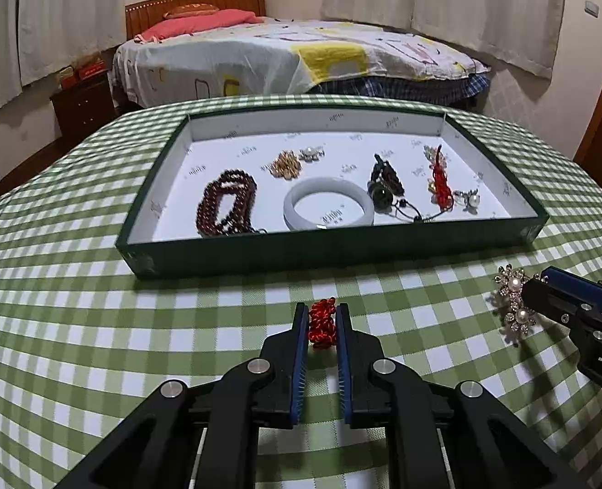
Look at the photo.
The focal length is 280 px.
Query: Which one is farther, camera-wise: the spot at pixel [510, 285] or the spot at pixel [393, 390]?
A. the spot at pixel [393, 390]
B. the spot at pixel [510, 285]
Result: B.
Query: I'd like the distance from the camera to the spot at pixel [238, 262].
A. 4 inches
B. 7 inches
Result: B.
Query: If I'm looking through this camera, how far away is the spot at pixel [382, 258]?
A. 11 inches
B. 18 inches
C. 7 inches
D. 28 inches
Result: C.
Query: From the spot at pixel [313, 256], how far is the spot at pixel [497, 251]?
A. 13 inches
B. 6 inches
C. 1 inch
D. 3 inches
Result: B.
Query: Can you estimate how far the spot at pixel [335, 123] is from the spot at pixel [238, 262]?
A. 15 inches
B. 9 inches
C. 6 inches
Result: B.
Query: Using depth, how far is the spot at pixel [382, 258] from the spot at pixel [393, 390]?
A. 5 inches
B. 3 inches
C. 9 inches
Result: A.
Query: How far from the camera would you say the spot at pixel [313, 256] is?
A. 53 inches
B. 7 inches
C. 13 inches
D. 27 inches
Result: B.
